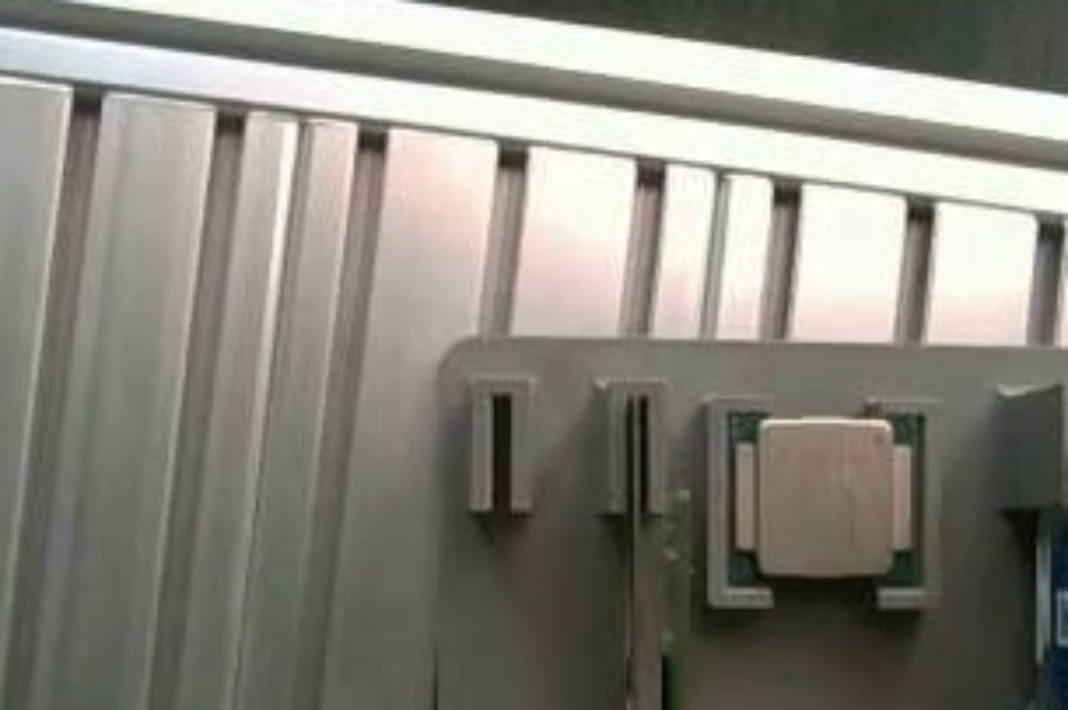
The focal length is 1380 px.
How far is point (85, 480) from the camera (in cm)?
38.0
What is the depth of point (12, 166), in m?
0.380
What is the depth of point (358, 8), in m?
0.390
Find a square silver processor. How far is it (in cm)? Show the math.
Pixel: (821, 466)
Edges: (824, 417), (824, 575)
Span in the image = 575 - 417 = 158 px
Physical span ≈ 4.3 cm
Depth = focal length × physical span / span in the image = 1380 × 4.3 / 158 = 37.6 cm
